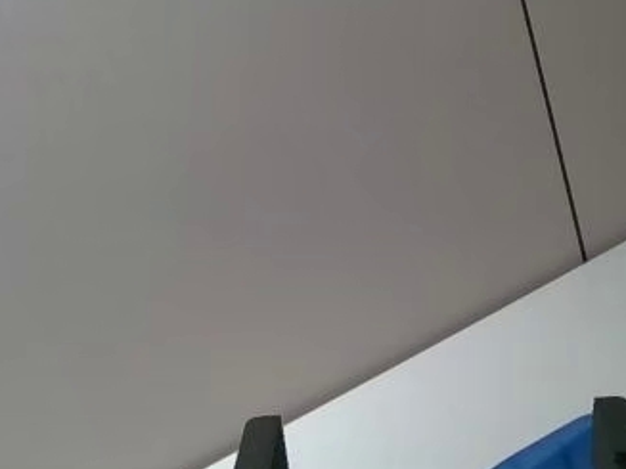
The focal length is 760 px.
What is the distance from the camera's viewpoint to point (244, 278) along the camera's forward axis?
53.5 cm

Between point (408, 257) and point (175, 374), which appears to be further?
point (408, 257)

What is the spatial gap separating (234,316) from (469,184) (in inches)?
8.11

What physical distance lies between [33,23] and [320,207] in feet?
0.718

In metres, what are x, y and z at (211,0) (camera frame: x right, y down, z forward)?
(-0.065, -0.151, 0.488)

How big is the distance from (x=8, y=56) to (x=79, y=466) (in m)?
0.265

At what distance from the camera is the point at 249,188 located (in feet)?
1.717

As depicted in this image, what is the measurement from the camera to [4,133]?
1.522 ft

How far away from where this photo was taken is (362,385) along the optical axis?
1.898 ft

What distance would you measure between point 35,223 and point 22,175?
3.0 cm

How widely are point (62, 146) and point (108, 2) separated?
92mm

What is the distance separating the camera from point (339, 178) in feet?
1.790

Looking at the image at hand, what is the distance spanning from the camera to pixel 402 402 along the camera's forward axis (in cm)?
53.9

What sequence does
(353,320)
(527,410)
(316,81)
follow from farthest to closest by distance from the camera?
(353,320) → (316,81) → (527,410)

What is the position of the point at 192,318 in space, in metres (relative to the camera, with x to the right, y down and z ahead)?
(-0.080, 0.056, 0.529)

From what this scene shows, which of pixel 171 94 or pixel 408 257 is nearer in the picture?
pixel 171 94

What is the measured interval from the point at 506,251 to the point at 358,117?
0.174 meters

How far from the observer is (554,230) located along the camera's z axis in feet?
2.045

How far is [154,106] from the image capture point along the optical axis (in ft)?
1.607

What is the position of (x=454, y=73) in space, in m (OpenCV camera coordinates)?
(0.108, -0.122, 0.559)

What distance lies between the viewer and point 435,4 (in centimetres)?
54.2

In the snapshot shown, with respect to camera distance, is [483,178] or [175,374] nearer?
[175,374]

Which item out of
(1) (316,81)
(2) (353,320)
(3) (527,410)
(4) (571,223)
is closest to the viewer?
(3) (527,410)
